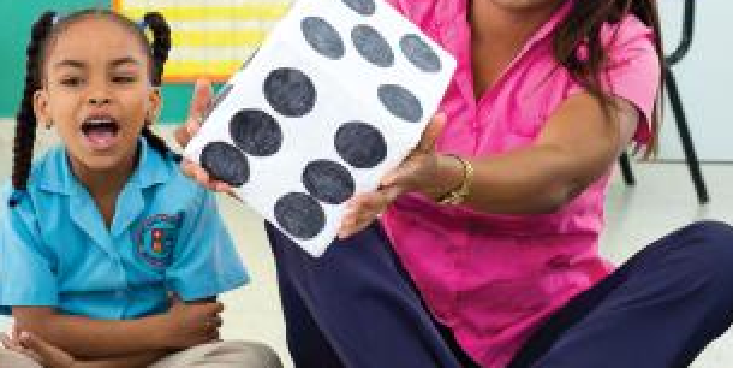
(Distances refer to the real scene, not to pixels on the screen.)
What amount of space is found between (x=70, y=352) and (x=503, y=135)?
1.89 feet

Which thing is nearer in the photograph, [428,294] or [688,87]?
[428,294]

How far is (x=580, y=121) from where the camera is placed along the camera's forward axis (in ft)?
6.51

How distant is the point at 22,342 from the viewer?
226 centimetres

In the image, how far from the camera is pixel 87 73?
226 centimetres

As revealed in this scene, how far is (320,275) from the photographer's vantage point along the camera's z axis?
73.8 inches

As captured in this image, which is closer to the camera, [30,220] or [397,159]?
[397,159]

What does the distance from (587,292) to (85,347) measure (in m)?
0.58

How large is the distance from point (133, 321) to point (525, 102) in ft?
1.73

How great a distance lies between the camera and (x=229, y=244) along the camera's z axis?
2.32 metres

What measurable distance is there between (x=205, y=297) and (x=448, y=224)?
1.17 feet

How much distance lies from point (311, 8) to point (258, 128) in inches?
4.6

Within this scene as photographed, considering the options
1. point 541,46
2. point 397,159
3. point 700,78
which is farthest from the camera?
point 700,78

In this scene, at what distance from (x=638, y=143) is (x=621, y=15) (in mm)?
138

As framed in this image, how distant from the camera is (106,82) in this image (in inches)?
89.0

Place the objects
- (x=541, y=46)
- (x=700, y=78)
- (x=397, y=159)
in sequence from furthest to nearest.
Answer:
(x=700, y=78)
(x=541, y=46)
(x=397, y=159)

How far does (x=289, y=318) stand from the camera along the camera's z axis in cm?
201

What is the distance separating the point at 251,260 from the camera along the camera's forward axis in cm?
367

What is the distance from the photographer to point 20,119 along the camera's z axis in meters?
2.31

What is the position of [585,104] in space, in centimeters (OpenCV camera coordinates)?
(22, -8, 200)

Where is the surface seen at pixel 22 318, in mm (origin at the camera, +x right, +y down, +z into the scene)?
(-389, 152, 2252)

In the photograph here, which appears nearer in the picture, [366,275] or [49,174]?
[366,275]

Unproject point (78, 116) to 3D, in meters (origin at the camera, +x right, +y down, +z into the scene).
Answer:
(-0.33, -0.08, 2.24)
